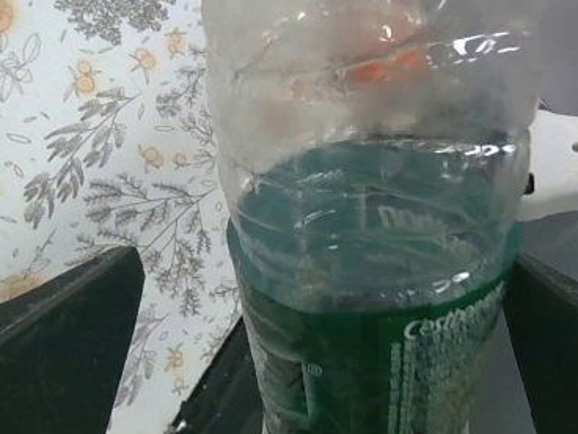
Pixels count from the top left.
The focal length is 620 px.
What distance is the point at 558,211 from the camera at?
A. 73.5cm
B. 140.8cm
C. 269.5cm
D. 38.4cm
D.
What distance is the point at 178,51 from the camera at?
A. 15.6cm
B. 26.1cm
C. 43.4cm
C.
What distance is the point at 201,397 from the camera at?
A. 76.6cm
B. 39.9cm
B.
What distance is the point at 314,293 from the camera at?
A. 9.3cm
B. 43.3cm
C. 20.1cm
A.
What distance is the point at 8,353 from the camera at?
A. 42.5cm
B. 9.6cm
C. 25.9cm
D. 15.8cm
B.
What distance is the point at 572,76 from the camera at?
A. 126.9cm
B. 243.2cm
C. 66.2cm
C.
